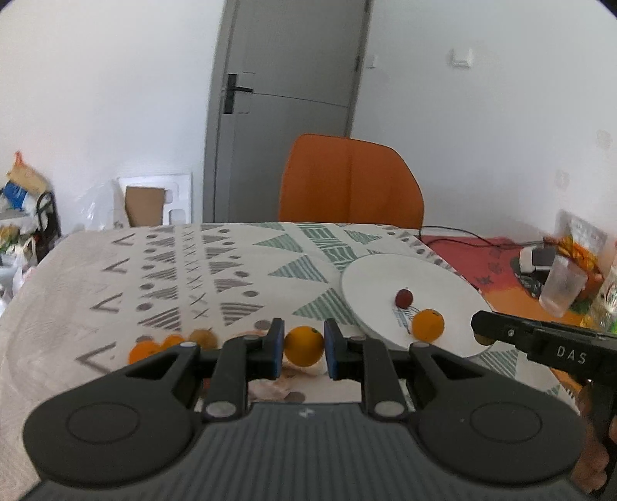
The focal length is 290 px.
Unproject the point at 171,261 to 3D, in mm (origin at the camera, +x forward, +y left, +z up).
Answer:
(370, 187, -5)

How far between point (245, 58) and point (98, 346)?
1.59 meters

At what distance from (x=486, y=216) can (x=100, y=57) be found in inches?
78.59

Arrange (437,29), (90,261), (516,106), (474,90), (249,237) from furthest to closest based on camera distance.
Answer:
1. (437,29)
2. (474,90)
3. (516,106)
4. (249,237)
5. (90,261)

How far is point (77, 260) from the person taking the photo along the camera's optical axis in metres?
0.33

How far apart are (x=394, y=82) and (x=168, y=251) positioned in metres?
1.41

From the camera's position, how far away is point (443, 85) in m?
0.95

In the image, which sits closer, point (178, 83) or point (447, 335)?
point (447, 335)

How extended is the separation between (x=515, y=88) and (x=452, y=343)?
928 mm

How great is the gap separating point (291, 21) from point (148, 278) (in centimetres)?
164.3

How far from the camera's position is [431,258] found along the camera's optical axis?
0.48 meters

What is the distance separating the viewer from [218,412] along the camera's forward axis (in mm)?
58

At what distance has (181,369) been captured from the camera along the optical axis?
2.96 inches

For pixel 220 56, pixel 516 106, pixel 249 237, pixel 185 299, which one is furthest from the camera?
pixel 220 56

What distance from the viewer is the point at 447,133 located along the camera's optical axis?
0.99 m

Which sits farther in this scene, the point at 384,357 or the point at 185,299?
the point at 185,299

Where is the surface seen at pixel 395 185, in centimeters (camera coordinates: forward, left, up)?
(84.6, -27.8, 22.4)

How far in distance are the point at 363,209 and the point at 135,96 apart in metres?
1.35

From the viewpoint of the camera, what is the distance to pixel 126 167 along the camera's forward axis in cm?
133.9

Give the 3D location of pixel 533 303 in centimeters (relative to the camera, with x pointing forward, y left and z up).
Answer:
(42.5, -44.4, -9.0)

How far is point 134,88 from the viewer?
44.91 inches

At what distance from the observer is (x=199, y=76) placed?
4.087 ft

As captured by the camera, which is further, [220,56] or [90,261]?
[220,56]
